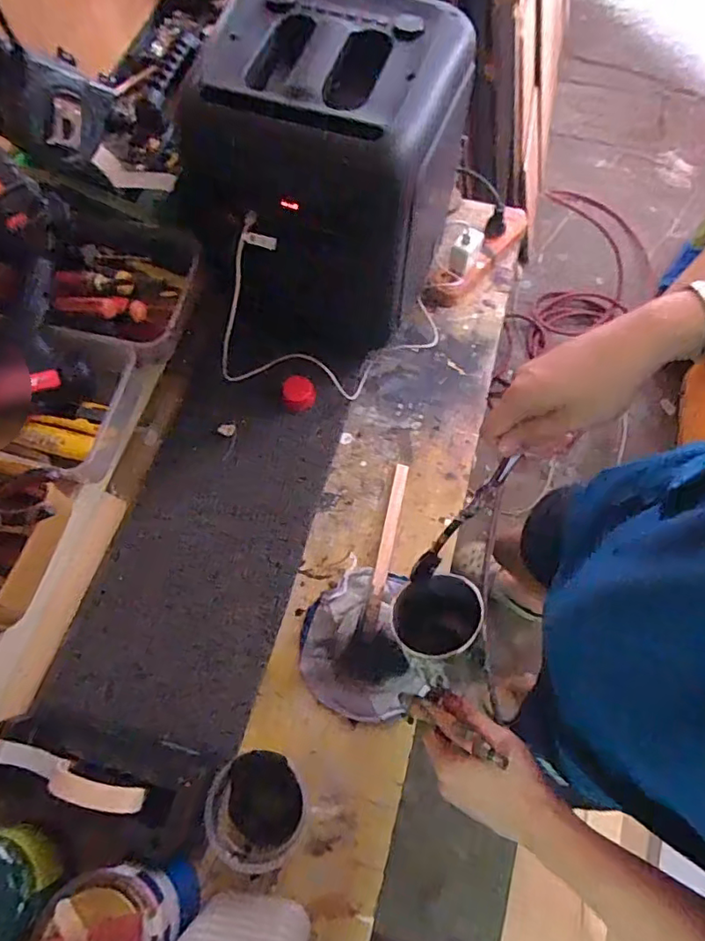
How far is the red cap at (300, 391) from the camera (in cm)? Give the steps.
Endpoints: (298, 375), (298, 411)
Actual size: about 4.8 cm
Size in pixels = 411 - 375 = 36 px
Focal length: about 560 px
Distance from the camera = focal length * actual size / size in pixels = 560 * 4.8 / 36 = 74.7 cm
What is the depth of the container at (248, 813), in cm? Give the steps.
Endpoints: (253, 749), (254, 877)
Actual size: about 12.3 cm
Size in pixels = sqrt((254 - 253)^2 + (877 - 749)^2) = 128 px
Distance from the camera = focal length * actual size / size in pixels = 560 * 12.3 / 128 = 53.8 cm
